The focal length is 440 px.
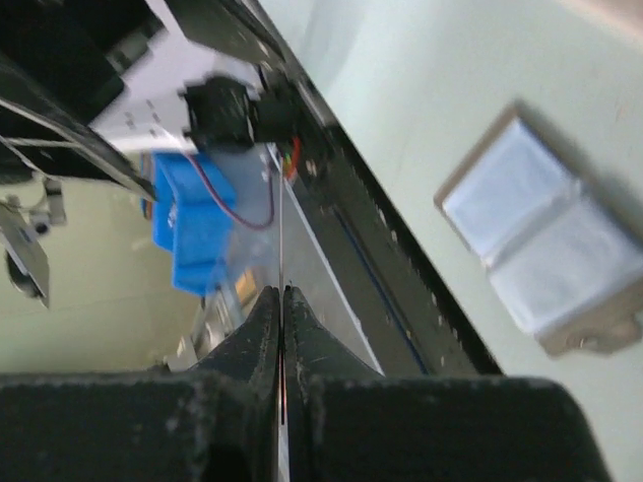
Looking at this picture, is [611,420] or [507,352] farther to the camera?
[507,352]

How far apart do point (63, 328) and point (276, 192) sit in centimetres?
148.2

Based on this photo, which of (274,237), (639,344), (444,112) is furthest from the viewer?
(274,237)

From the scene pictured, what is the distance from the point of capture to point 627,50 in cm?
27.0

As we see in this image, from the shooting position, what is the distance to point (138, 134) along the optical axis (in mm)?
479

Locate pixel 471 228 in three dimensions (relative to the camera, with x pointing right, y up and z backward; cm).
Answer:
(12.1, 1.0, -36.6)

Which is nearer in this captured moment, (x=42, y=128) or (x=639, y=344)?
(x=42, y=128)

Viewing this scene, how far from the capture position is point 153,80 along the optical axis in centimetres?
79.9

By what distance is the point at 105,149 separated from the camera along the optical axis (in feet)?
0.510

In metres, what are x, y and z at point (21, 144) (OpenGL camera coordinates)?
(-0.134, 0.043, -0.184)

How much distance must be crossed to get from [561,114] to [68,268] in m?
1.667

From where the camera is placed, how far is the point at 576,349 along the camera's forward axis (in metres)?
0.314

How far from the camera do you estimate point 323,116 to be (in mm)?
541

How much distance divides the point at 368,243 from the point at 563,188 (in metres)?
0.223

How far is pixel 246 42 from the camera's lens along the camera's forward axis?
18.1cm

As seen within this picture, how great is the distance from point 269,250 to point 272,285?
5.7cm

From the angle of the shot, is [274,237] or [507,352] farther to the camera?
[274,237]

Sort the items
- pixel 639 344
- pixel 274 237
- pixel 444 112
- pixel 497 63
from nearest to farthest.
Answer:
pixel 639 344 < pixel 497 63 < pixel 444 112 < pixel 274 237

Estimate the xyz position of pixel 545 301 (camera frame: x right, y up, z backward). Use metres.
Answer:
(0.154, -0.042, -0.314)

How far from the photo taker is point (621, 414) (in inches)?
11.65

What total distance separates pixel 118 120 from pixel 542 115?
16.56 inches

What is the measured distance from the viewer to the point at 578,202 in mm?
290

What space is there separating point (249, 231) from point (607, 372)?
563 millimetres
